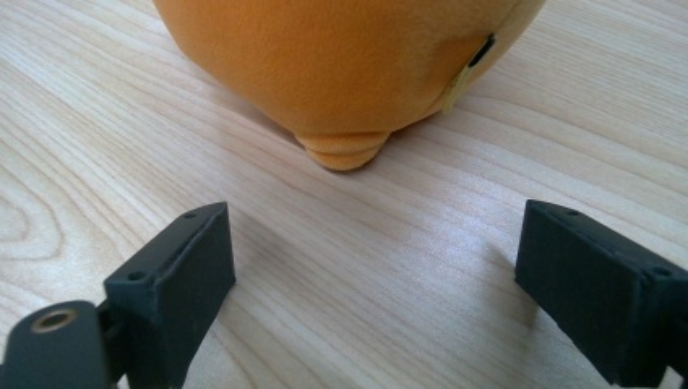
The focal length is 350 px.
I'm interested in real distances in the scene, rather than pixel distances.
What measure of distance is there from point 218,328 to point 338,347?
0.110 feet

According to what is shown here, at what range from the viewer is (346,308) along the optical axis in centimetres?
9.9

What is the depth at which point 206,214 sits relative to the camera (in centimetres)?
8.0

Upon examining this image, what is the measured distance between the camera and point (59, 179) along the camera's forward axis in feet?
0.396

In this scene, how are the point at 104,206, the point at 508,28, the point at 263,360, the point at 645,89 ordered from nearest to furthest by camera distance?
the point at 508,28
the point at 263,360
the point at 104,206
the point at 645,89

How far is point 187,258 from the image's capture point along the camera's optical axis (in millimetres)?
66

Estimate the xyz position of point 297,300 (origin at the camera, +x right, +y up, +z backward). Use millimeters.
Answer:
(-13, -30, -100)

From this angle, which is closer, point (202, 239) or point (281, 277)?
point (202, 239)

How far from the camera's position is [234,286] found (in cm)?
10.3

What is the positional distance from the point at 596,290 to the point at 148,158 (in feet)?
0.439

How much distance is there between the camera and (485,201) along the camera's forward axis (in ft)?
0.376

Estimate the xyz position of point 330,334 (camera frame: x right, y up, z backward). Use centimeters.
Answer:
(-0.4, -3.8, -9.6)

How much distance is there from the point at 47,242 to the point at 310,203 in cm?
8.3

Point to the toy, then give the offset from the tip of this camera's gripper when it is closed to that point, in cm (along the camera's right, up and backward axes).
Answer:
(341,57), offset (-0.9, 3.6, 3.7)

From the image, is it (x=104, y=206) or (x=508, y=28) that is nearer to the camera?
(x=508, y=28)

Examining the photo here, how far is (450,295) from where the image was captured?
0.101 metres

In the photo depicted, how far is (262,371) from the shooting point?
0.092m

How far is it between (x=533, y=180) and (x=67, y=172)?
0.160m
